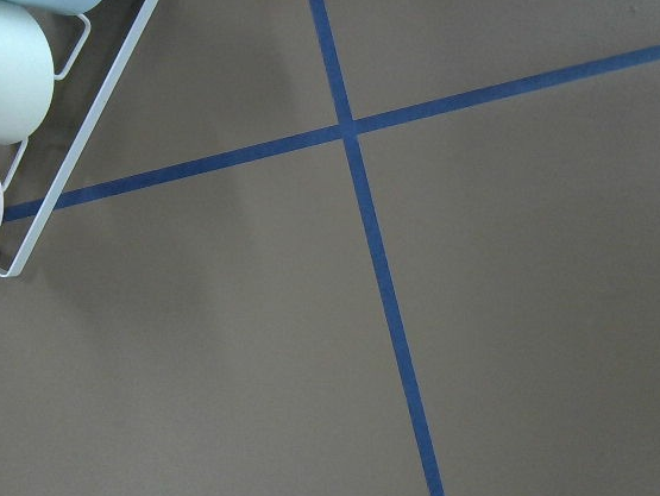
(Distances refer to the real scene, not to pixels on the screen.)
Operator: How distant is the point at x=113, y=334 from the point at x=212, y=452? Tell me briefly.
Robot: Estimated: 10.6 cm.
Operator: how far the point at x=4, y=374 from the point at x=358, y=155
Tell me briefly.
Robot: Looks like 29.0 cm.
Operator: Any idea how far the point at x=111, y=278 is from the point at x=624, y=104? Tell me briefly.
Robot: 37.1 cm or so.
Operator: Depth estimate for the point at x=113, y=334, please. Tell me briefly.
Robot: Roughly 37.8 cm.
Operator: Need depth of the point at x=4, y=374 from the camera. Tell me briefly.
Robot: Close to 37.7 cm.
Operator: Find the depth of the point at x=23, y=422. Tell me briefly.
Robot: Estimated at 37.7 cm.
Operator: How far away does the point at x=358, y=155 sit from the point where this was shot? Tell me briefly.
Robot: It's about 38.1 cm away.
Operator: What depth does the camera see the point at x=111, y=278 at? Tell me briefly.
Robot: Close to 37.8 cm.
